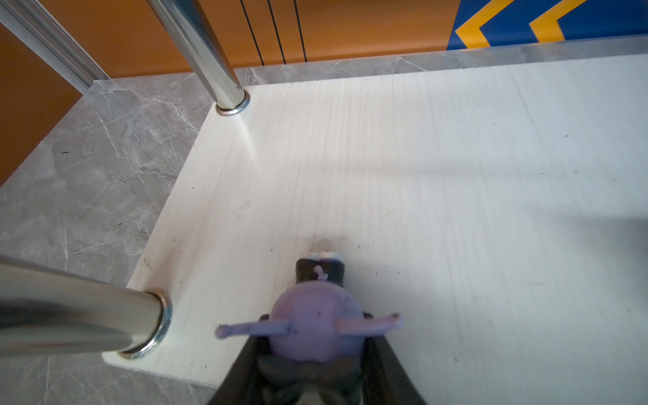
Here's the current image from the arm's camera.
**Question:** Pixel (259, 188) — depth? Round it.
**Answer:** It's about 15 cm away.

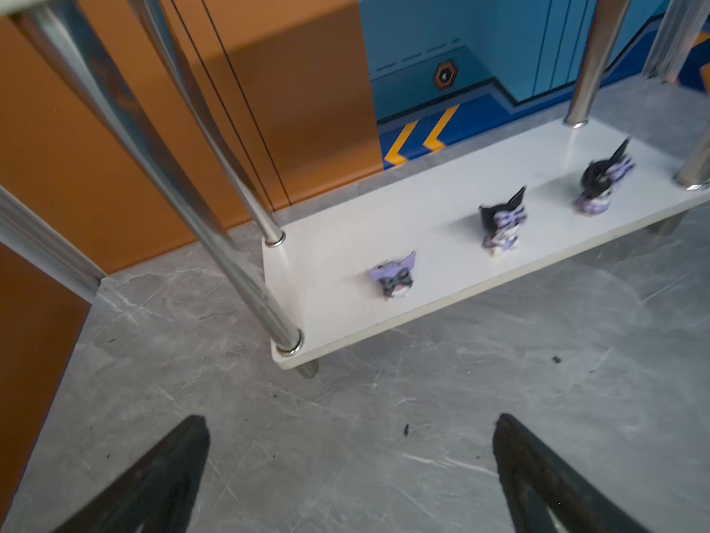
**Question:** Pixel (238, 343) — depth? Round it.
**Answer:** It's about 41 cm away.

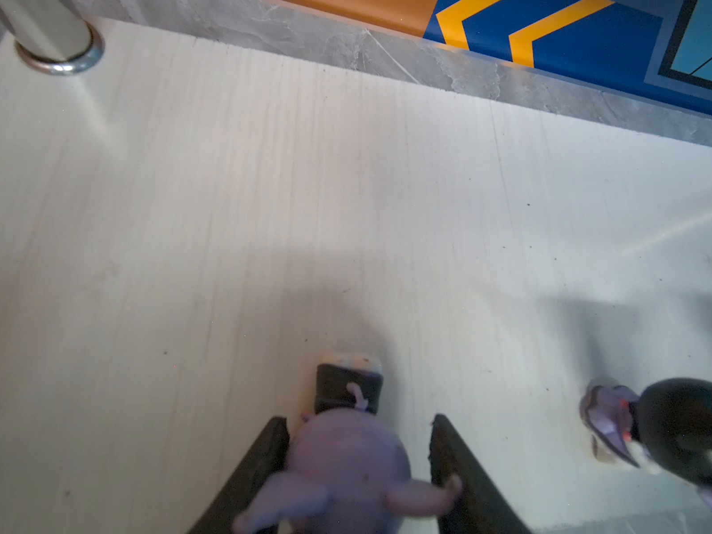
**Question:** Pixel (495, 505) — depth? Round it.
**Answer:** It's about 6 cm away.

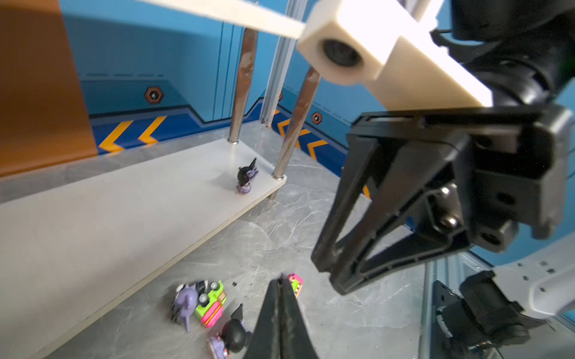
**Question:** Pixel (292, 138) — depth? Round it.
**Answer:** It's about 42 cm away.

